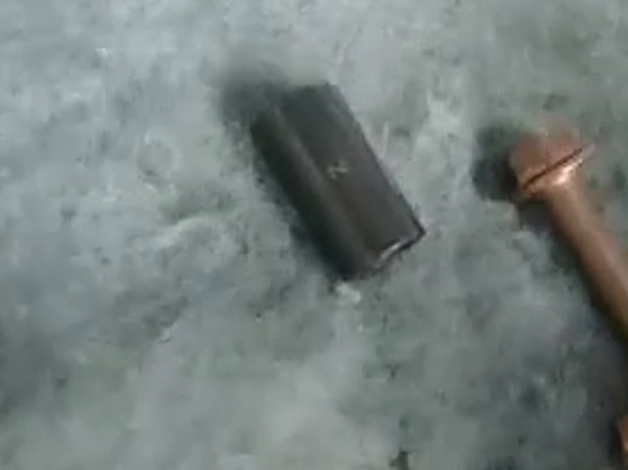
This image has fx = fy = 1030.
The physical width of the loose sleeve at column 338, row 177 comes out to seventeen millimetres.
